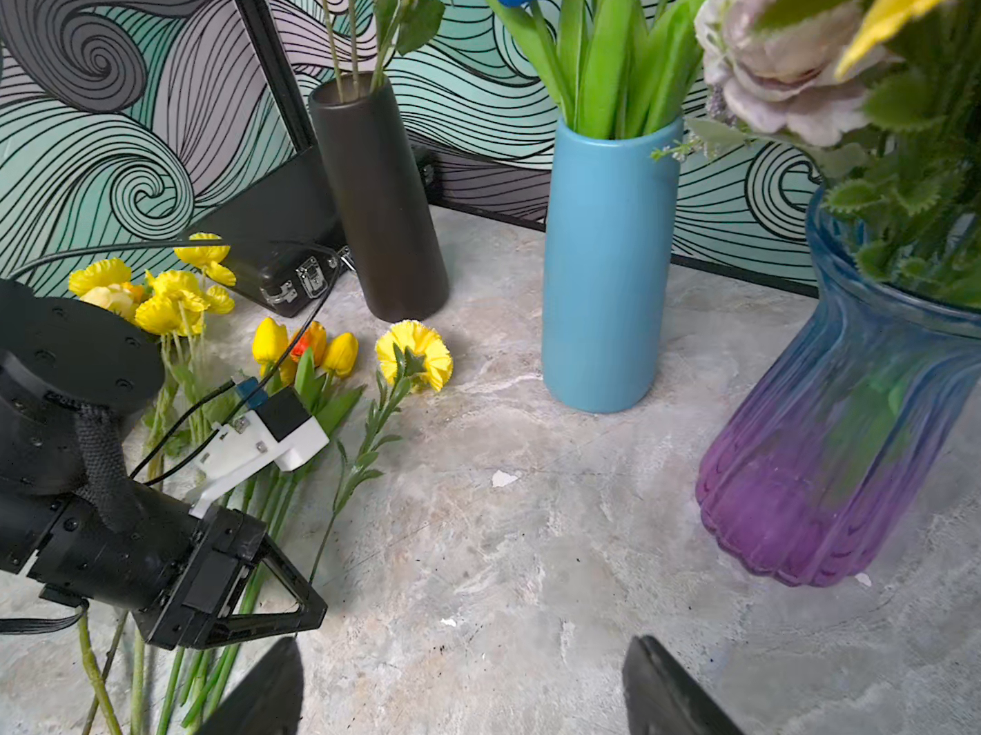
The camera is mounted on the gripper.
[request] Nudging the purple vase at (x=824, y=451) so it sits further from the image's vertical centre line means moving it which way, left or right?
[reply] right
[request] If this photo were mirrored by mistake, on which side of the blue vase at (x=612, y=189) would the purple vase at (x=824, y=451) appear, right or left?
[reply] left
